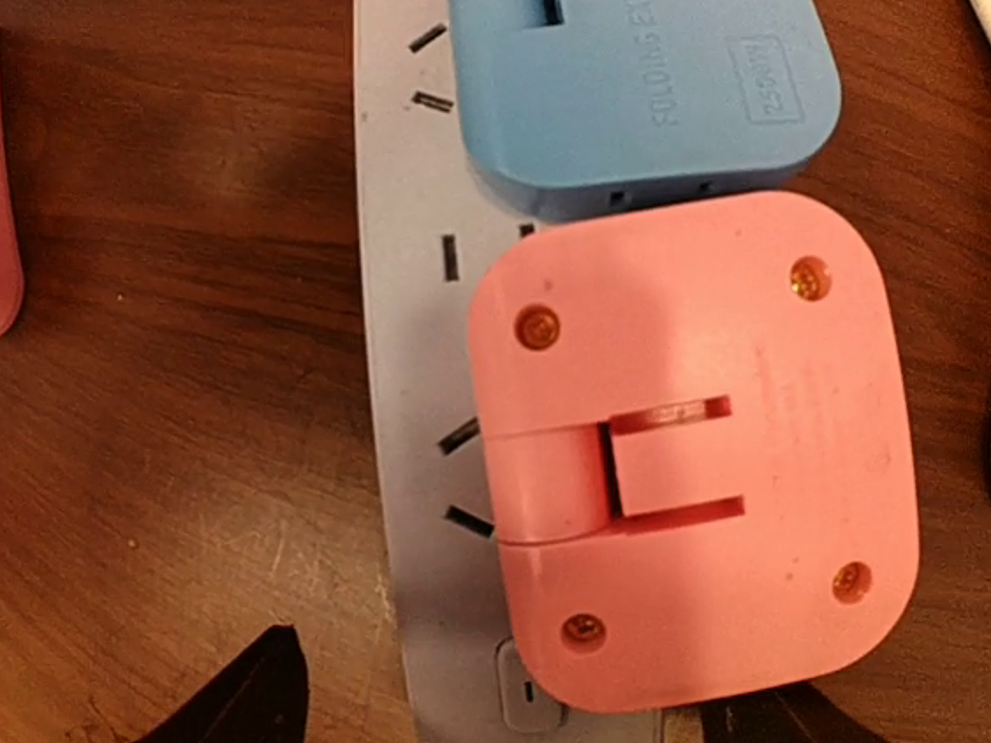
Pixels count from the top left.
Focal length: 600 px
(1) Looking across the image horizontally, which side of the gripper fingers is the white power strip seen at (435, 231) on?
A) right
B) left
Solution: B
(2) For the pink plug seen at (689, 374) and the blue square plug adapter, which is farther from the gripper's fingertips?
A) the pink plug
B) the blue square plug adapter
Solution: B
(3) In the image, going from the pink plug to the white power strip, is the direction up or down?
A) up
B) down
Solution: A
